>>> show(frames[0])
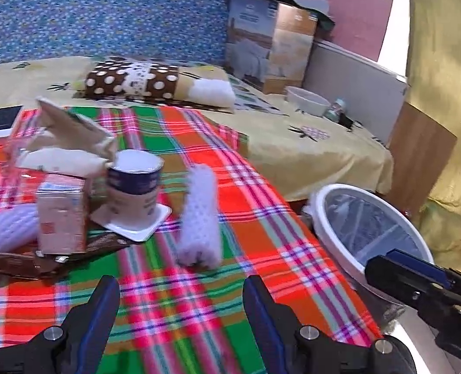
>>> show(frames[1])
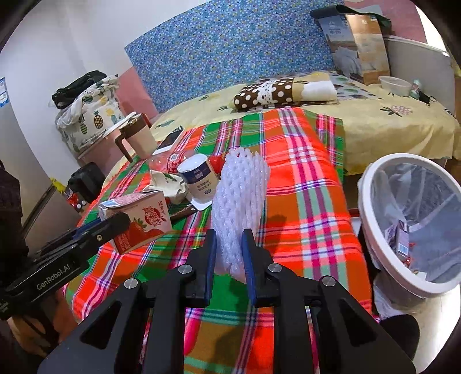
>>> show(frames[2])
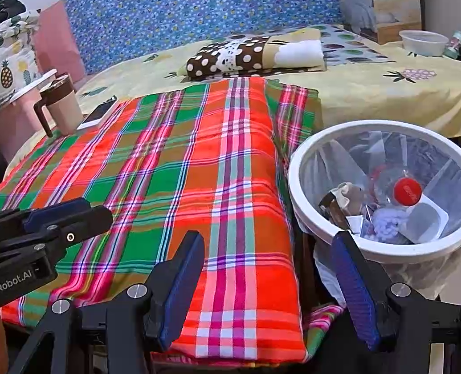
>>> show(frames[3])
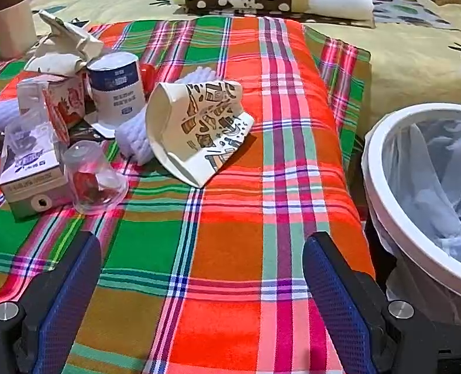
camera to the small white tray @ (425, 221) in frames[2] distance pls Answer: 28.6 cm
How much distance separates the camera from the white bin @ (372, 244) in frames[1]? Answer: 13.8 cm
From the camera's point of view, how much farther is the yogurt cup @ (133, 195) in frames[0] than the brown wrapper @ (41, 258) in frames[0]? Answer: 5.5 cm
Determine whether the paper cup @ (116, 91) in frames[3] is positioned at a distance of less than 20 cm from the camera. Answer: nope
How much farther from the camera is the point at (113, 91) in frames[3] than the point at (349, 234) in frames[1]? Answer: 14.3 cm
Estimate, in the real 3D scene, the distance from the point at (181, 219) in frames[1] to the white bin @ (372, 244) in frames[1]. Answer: 25.8 cm
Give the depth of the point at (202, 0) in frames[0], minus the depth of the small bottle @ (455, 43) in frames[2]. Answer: 53.8 cm
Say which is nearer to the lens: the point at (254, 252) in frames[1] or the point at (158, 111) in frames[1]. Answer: the point at (254, 252) in frames[1]
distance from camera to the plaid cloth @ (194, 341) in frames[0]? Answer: 16.2 cm
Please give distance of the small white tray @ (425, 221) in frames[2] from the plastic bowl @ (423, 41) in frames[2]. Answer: 93.5 cm
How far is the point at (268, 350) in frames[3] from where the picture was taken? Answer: 16.6 cm
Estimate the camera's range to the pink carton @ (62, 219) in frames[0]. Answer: 15.9 cm
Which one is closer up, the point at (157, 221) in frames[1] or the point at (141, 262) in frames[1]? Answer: the point at (157, 221) in frames[1]
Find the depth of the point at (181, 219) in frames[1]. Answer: 26.0 cm
